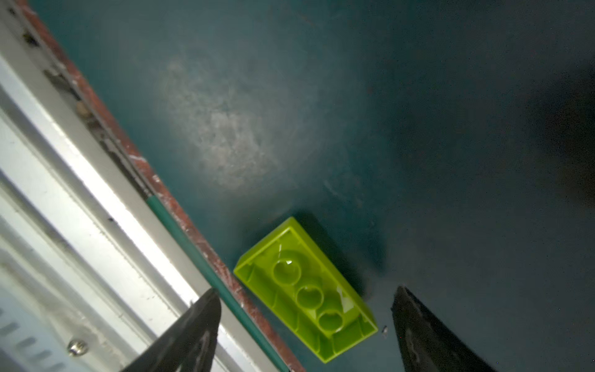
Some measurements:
Toward which side of the frame must the metal rail at column 96, row 199 be moved to get to the upturned lime brick at column 309, row 298? Say left or right.
Options: right | left
Answer: right
Which vertical direction in the image is the metal rail at column 96, row 199 from the upturned lime brick at column 309, row 298? Answer up or down.
Options: down | up
Answer: up
